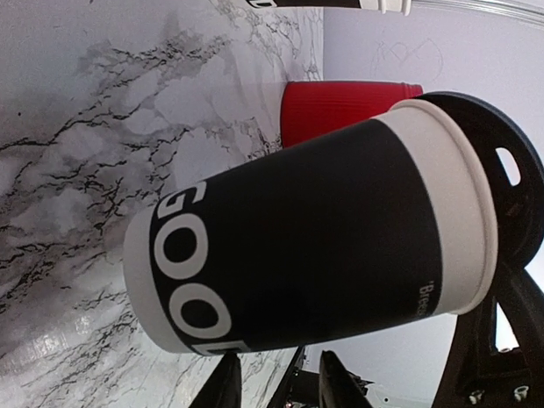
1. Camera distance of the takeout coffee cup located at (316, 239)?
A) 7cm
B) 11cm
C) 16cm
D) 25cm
A
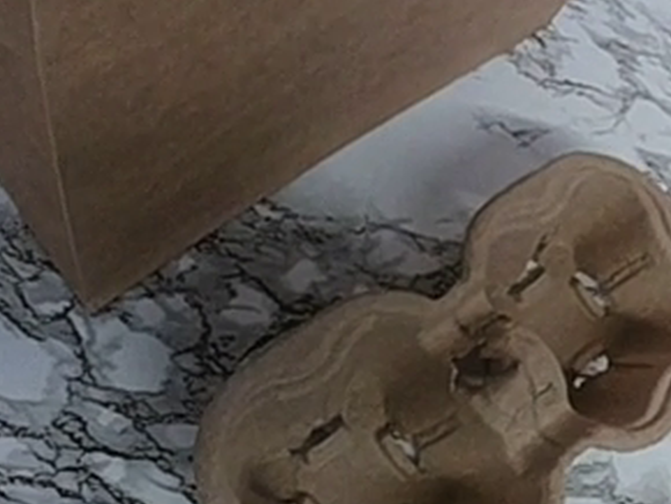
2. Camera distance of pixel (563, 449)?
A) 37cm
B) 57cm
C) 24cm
C
